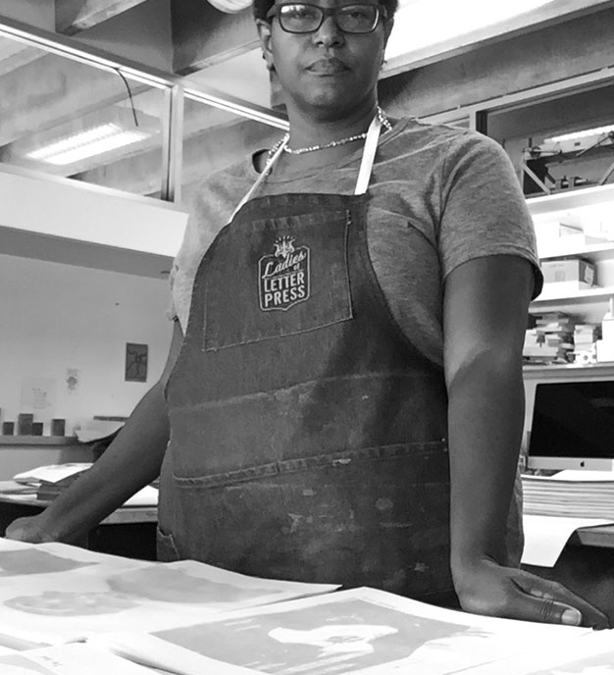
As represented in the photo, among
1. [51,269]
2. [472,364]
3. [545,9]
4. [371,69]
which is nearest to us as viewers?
[472,364]

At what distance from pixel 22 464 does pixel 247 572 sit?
16.6 ft

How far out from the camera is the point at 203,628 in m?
0.66

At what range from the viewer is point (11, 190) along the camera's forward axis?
486 centimetres

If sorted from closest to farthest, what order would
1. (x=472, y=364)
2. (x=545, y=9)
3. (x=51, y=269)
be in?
1. (x=472, y=364)
2. (x=545, y=9)
3. (x=51, y=269)

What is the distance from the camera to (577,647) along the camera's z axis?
62cm

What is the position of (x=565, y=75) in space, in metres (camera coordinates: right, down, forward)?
(1.33, -1.35, 4.94)

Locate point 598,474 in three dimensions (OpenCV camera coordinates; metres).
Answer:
(0.60, 0.28, 2.00)

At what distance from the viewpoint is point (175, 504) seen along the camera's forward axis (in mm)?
1148

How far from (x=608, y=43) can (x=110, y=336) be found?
3796 millimetres

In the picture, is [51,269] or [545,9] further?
[51,269]

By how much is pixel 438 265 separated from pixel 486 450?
8.8 inches

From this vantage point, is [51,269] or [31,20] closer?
[31,20]

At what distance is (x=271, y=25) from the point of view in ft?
3.86

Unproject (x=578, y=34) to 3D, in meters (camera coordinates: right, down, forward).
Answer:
(1.38, -1.54, 4.88)

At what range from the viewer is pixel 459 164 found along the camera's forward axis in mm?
1045

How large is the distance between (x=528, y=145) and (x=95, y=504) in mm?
4675

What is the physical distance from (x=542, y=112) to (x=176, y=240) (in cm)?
223

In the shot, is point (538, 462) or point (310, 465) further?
point (538, 462)

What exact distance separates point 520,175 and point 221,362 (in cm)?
435

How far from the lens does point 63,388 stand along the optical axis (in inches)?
252

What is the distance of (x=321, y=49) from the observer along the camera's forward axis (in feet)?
3.61

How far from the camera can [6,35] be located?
16.2 feet
